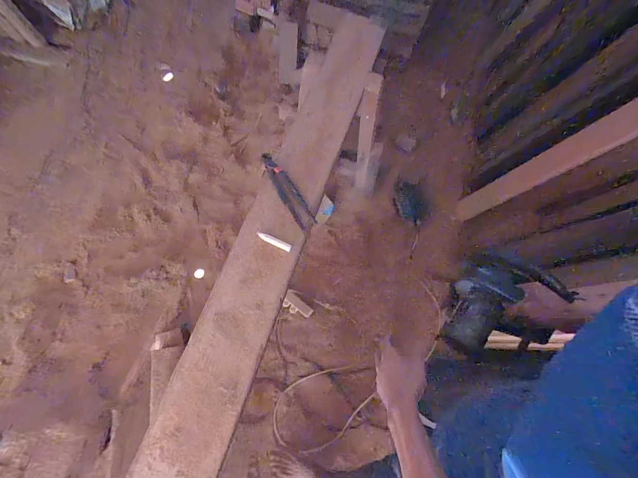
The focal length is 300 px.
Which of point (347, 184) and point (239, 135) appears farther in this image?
point (239, 135)

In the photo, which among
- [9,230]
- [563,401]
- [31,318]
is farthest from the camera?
[9,230]

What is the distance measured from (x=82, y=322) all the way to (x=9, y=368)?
309 millimetres

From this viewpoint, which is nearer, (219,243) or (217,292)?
(217,292)

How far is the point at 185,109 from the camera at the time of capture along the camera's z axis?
1687mm

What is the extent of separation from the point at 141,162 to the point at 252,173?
645 millimetres

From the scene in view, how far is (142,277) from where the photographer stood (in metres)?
1.364

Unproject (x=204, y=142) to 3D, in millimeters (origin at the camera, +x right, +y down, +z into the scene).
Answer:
(-639, -536, 1658)

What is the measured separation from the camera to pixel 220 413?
53.6cm

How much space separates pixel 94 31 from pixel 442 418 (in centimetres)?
268.7

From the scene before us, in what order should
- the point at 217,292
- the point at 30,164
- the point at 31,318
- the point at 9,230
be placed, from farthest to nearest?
the point at 30,164, the point at 9,230, the point at 31,318, the point at 217,292

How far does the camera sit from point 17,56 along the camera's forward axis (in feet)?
5.742

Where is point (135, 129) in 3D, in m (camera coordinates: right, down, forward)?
(-1.029, -0.614, 1.669)

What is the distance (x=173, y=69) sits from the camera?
6.139ft

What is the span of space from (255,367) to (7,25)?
8.610 feet

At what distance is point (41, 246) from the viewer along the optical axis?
1.531m

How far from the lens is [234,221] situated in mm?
1508

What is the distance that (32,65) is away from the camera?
66.78 inches

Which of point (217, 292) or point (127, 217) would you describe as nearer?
point (217, 292)

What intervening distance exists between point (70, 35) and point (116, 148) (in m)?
0.995

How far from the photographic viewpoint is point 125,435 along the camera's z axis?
3.479 feet

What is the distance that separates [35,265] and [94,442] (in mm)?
986

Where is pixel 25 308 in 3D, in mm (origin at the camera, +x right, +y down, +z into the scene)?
(-1310, 312, 1335)
